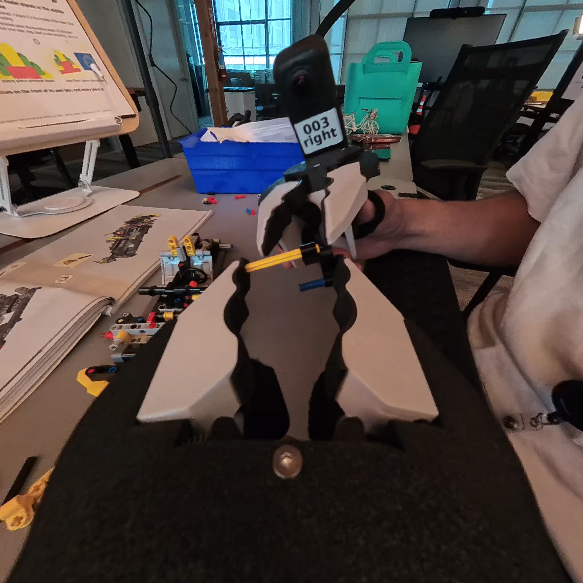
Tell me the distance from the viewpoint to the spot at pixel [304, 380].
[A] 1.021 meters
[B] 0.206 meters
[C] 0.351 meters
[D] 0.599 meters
[B] 0.206 meters
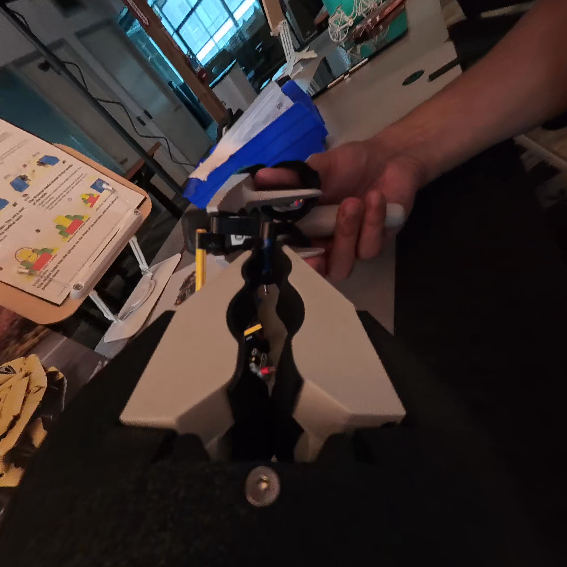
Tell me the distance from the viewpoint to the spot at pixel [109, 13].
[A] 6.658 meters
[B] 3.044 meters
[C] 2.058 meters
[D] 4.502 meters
[D] 4.502 meters
